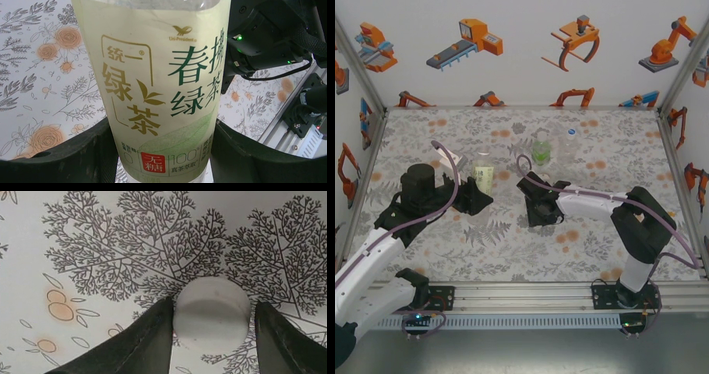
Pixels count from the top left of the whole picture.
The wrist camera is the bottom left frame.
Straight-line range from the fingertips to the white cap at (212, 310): 0.008 m.
